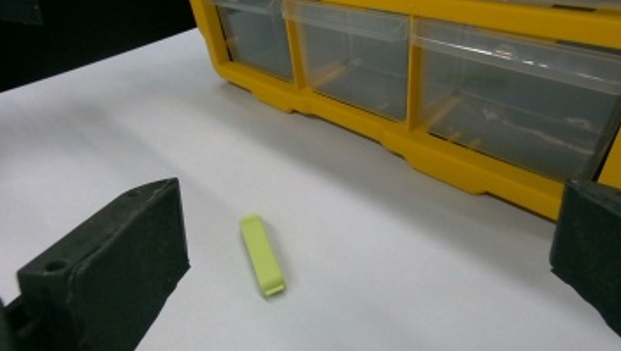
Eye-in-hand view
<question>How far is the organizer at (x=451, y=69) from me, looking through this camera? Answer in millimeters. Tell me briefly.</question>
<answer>Measured from the camera, the organizer at (x=451, y=69) is 228 millimeters away.</answer>
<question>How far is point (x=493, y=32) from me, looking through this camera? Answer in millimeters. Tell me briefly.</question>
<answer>Measured from the camera, point (x=493, y=32) is 189 millimeters away.</answer>
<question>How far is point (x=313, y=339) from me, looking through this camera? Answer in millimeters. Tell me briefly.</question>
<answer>Measured from the camera, point (x=313, y=339) is 184 millimeters away.</answer>
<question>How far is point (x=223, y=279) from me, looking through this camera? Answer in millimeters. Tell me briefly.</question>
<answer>Measured from the camera, point (x=223, y=279) is 221 millimeters away.</answer>
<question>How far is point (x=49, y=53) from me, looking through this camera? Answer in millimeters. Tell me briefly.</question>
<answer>Measured from the camera, point (x=49, y=53) is 1179 millimeters away.</answer>
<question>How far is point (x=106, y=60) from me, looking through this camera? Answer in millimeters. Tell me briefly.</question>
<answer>Measured from the camera, point (x=106, y=60) is 551 millimeters away.</answer>
